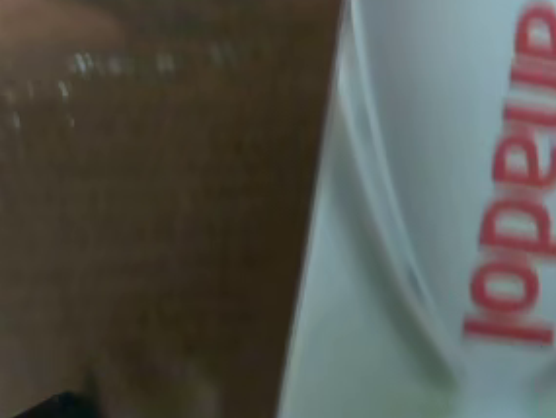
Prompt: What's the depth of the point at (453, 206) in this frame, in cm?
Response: 7.1 centimetres

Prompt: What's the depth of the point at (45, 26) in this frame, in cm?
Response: 9.8 centimetres

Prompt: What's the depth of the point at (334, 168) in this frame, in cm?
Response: 7.2 centimetres

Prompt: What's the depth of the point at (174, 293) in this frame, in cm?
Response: 10.1 centimetres

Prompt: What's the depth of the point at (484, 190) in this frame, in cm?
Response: 7.0 centimetres

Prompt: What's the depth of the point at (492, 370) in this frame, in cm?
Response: 7.3 centimetres

